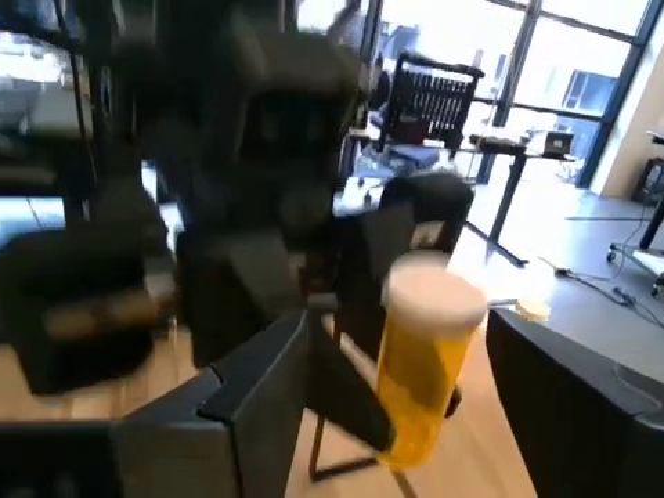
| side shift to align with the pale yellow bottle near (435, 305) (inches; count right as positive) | 0.3 |
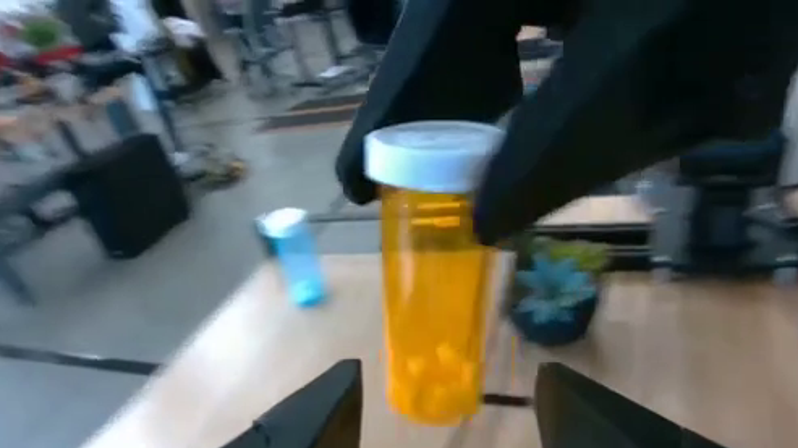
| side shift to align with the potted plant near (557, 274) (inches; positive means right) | 4.2 |
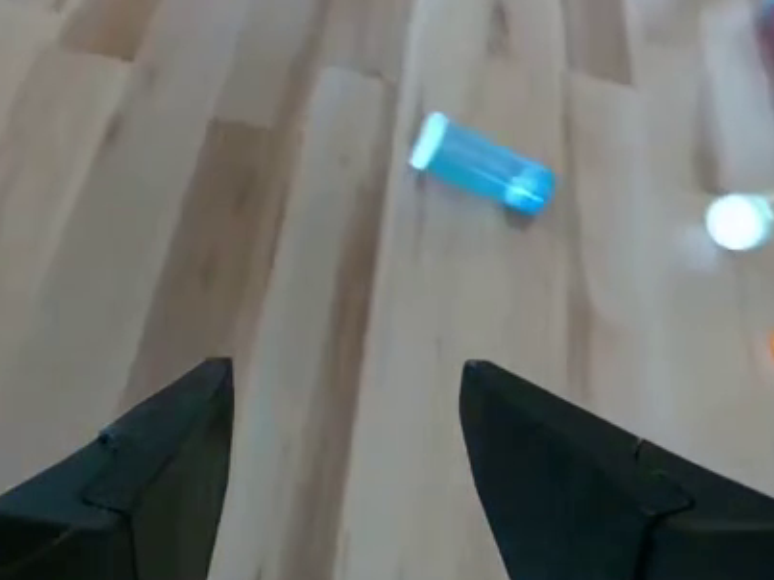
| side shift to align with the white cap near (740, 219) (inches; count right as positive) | 7.9 |
